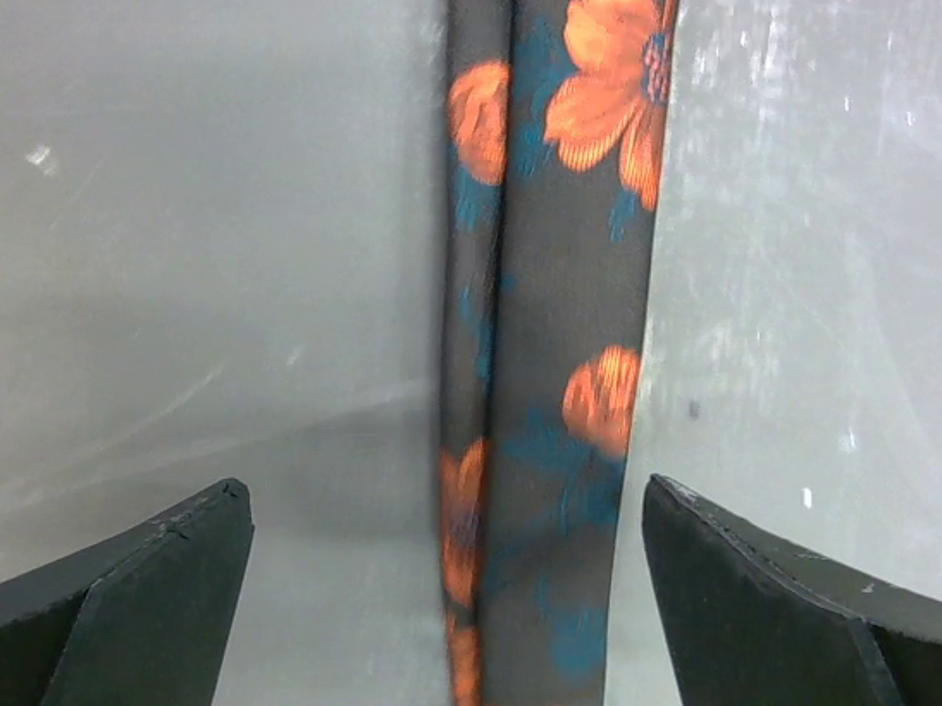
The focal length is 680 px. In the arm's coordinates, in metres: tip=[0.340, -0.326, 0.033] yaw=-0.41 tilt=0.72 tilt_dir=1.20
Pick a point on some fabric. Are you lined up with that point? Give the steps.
Fabric: pixel (558, 76)
Spot straight below the gripper: (445, 484)
Offset right in the picture ~ 0.024 m
Offset up in the picture ~ 0.089 m
Picture right, in the arm's axes = (cos(yaw), sin(yaw)) = (cos(-0.41), sin(-0.41)) = (0.917, -0.399)
Picture up, in the arm's axes = (-sin(yaw), cos(yaw)) = (0.399, 0.917)
Move = offset right * picture right + offset up * picture up = 0.024 * (0.917, -0.399) + 0.089 * (0.399, 0.917) = (0.058, 0.072) m
New position = tip + move = (0.340, -0.326) + (0.058, 0.072) = (0.398, -0.254) m
Distance to move = sqrt(0.058**2 + 0.072**2) = 0.092 m
Lined up (within 0.02 m)? 0.092 >= 0.02, so no
